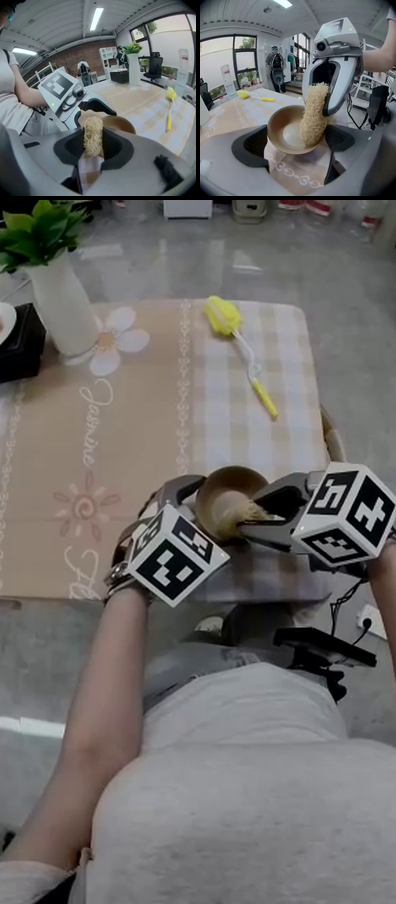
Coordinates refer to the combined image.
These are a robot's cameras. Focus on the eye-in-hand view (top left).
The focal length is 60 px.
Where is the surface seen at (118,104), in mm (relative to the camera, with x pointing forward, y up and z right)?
(284, -34, 102)

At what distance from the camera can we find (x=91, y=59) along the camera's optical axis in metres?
3.00

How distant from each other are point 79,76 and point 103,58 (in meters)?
1.70

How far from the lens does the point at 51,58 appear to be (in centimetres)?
235.5

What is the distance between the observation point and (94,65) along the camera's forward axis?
10.418ft

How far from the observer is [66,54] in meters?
2.52

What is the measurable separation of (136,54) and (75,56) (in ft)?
11.55

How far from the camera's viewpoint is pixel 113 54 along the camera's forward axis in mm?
2875

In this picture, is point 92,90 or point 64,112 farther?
point 92,90

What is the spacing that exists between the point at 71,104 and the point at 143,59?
3599 mm

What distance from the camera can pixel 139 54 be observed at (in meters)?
2.09

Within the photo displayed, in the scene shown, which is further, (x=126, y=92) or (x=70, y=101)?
(x=126, y=92)

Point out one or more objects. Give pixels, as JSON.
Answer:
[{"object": "pale loofah scrubber", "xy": [92, 136]}, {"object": "bowl", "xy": [123, 124]}]

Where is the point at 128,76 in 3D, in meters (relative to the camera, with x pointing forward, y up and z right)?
(0.476, 0.193, 0.281)

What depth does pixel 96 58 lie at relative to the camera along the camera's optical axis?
3.03m

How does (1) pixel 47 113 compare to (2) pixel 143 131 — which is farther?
(1) pixel 47 113

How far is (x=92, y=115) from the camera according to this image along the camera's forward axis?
0.877ft

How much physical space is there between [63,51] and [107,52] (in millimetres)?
2478
